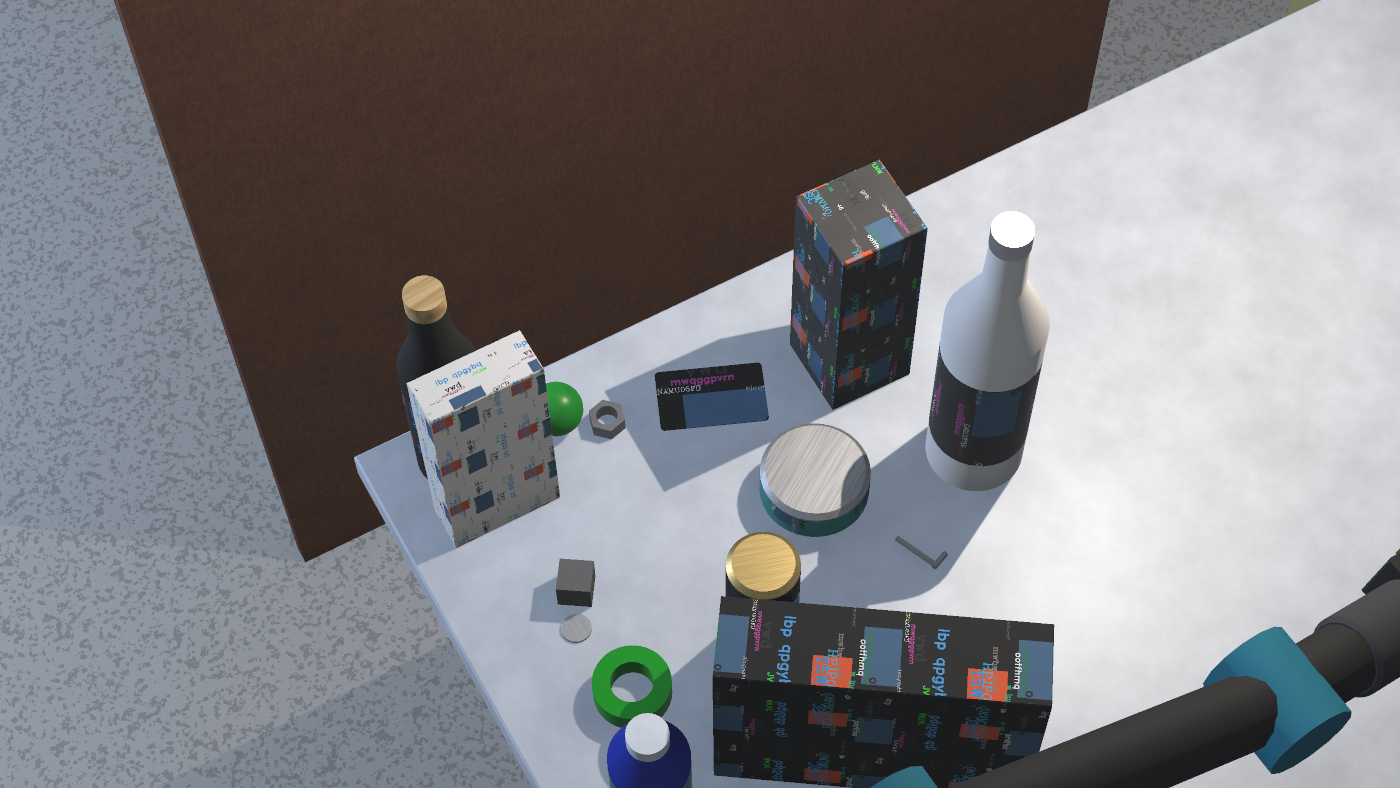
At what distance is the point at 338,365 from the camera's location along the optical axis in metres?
2.45

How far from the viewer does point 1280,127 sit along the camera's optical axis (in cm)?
204.4

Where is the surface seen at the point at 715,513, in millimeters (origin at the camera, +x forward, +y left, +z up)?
(1859, -12, -92)

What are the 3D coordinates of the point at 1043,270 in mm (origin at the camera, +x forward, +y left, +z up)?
(1972, -281, 101)

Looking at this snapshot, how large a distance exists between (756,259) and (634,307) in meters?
0.16

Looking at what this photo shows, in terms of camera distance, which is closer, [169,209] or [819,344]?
[819,344]

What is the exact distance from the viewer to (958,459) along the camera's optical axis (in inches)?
72.13

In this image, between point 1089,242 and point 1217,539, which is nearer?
point 1217,539

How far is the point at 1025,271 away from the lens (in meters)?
1.66

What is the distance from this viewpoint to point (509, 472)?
1.79 metres

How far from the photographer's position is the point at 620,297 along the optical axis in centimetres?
262.8

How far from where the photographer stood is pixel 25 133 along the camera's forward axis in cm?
304.5

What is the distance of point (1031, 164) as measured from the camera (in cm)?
202.6

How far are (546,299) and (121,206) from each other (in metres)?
0.71

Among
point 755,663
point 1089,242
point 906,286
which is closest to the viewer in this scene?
point 755,663

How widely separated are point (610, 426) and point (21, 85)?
59.12 inches

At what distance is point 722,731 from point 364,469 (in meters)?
0.39
